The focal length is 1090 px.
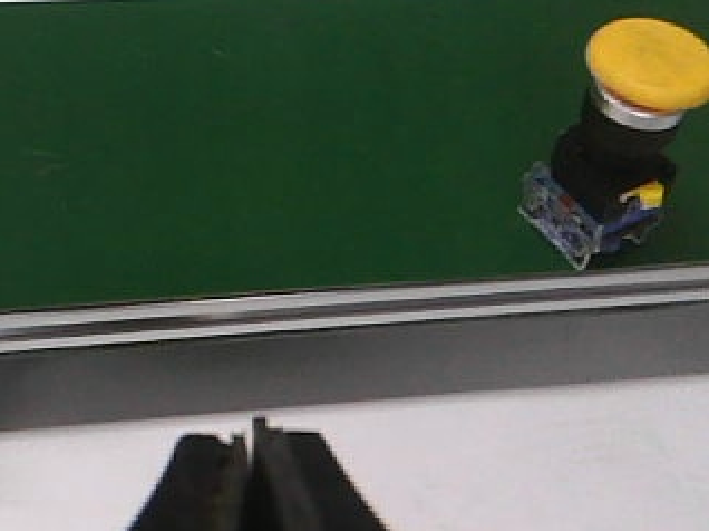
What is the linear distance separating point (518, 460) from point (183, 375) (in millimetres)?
126

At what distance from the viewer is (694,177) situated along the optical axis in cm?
40.3

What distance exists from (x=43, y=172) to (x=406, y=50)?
0.491 feet

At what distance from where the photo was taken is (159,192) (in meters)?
0.367

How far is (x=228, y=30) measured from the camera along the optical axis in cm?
42.2

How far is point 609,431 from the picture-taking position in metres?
0.417

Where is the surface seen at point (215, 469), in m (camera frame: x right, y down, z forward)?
(-0.014, 0.020, 0.109)

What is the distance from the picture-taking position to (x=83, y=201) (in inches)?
14.19

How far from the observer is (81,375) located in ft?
1.310

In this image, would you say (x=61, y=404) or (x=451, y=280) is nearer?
(x=451, y=280)

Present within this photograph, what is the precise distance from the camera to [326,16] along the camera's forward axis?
43.4cm

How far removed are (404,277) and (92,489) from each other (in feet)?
0.427

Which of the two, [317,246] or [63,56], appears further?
[63,56]

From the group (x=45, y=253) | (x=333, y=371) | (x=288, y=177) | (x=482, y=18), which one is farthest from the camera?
(x=482, y=18)

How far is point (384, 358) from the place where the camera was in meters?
0.424

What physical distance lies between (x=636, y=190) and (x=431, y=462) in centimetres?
12.1

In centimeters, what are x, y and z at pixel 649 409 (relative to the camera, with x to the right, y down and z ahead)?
(11.0, 5.4, 42.5)

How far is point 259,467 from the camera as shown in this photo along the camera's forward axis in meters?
0.114

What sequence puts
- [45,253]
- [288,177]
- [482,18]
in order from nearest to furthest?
[45,253], [288,177], [482,18]

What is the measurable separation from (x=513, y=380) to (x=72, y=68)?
20.4cm

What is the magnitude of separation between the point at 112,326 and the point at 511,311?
0.134m

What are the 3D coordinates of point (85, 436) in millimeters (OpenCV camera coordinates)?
(-96, 61, 385)

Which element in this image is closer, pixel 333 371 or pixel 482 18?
pixel 333 371
